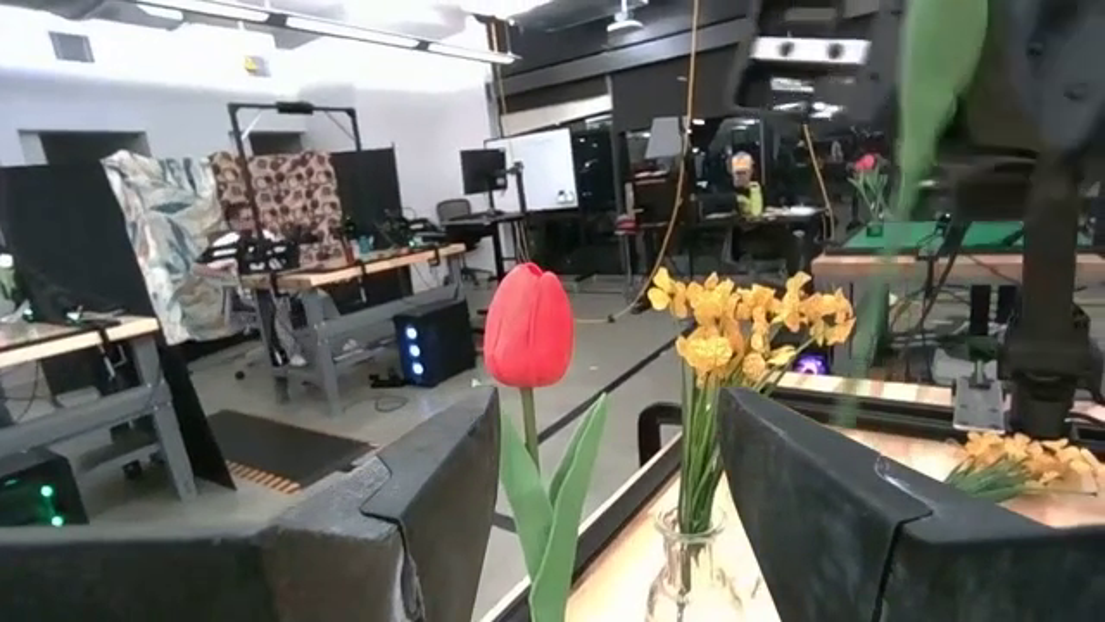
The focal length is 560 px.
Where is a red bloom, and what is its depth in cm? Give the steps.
Location: (530, 325)
Endpoints: (528, 263), (528, 387)
Span in the image = 387 - 263 = 124 px
Real span ≈ 4.8 cm
Depth = focal length * real span / span in the image = 560 * 4.8 / 124 = 21.7 cm
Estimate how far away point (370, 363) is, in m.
3.74
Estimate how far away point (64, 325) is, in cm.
227.1
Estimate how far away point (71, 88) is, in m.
4.40
